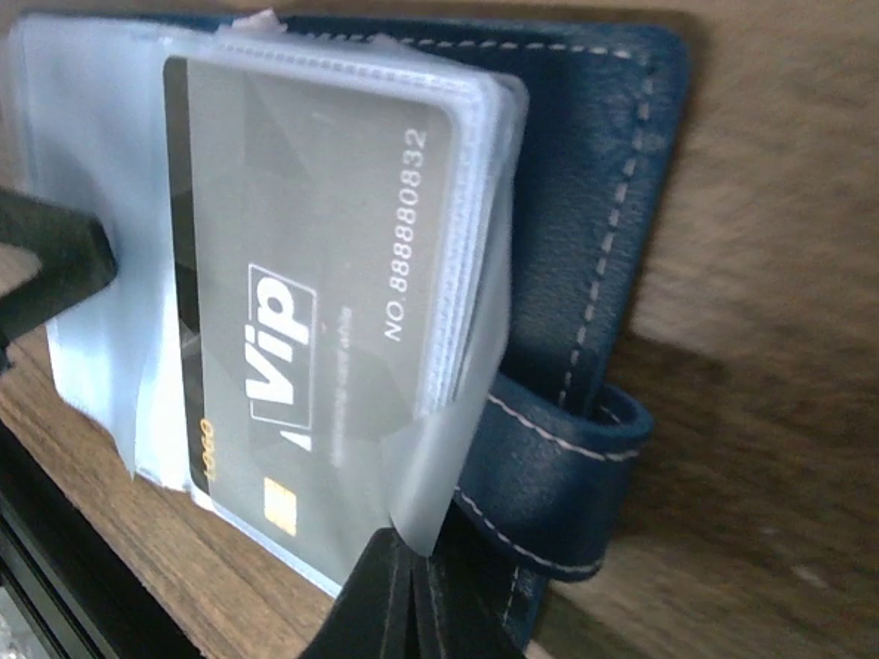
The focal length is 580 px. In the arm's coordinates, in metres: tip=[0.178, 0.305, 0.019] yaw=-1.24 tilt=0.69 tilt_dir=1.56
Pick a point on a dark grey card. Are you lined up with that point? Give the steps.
Dark grey card: pixel (311, 185)
Spot straight below the gripper: (436, 545)
Gap right in the picture ~ -0.009 m
Gap up in the picture ~ 0.059 m
Picture right, in the arm's axes = (cos(yaw), sin(yaw)) = (cos(-1.24), sin(-1.24)) = (0.325, -0.946)
Picture up, in the arm's axes = (-sin(yaw), cos(yaw)) = (0.946, 0.325)
Move = gap right * picture right + gap up * picture up = -0.009 * (0.325, -0.946) + 0.059 * (0.946, 0.325) = (0.053, 0.028) m
Target = tip + move = (0.178, 0.305) + (0.053, 0.028) = (0.231, 0.333) m
Distance to move = sqrt(0.053**2 + 0.028**2) = 0.060 m
Lined up (within 0.02 m)? 0.060 >= 0.02, so no
